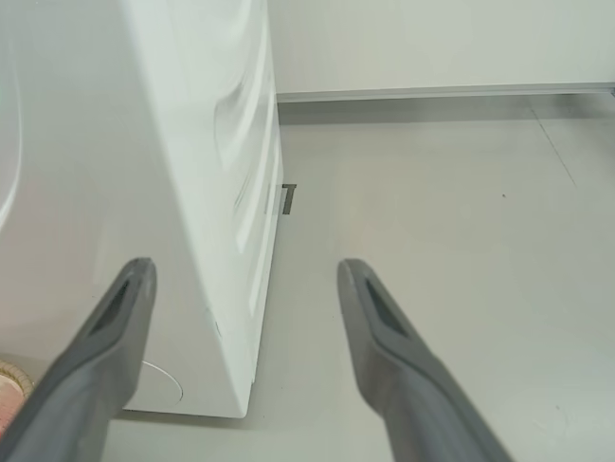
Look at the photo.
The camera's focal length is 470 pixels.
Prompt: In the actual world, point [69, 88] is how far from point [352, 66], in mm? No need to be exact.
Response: The distance of point [69, 88] from point [352, 66] is about 652mm.

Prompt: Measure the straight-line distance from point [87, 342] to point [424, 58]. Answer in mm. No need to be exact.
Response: The actual distance between point [87, 342] and point [424, 58] is close to 807mm.

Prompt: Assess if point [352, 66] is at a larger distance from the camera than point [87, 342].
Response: Yes

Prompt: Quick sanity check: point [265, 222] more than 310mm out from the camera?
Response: Yes

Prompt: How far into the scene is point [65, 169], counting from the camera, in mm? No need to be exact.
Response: The distance between the lens and point [65, 169] is 241mm.

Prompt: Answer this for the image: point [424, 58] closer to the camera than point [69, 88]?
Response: No

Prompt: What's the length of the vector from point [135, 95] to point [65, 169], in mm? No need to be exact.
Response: Between point [135, 95] and point [65, 169], the distance is 64mm.

